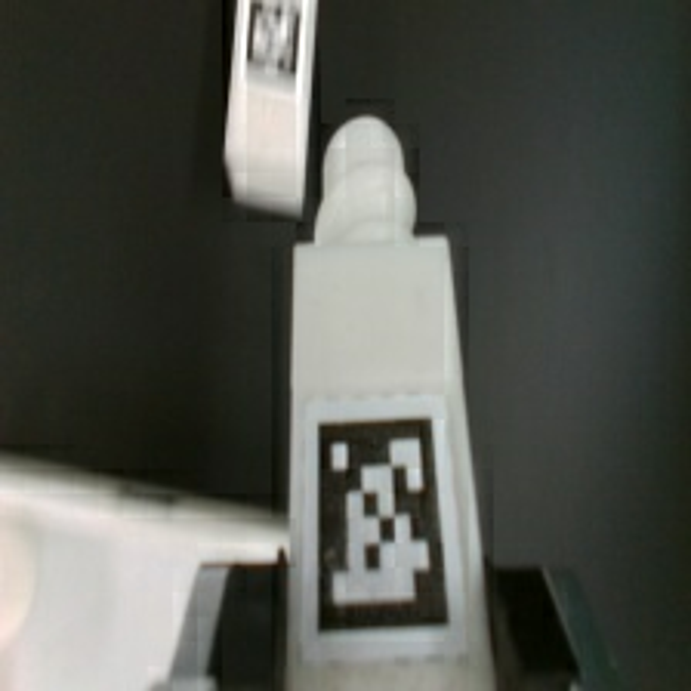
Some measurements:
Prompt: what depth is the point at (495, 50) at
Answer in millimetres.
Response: 235 millimetres

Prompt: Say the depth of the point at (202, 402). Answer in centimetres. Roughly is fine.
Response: 20 centimetres

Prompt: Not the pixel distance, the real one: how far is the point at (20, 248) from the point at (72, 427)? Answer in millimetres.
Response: 48 millimetres

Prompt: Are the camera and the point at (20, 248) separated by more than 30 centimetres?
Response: No

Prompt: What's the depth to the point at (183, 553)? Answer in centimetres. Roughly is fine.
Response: 19 centimetres

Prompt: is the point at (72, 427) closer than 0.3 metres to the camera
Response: Yes

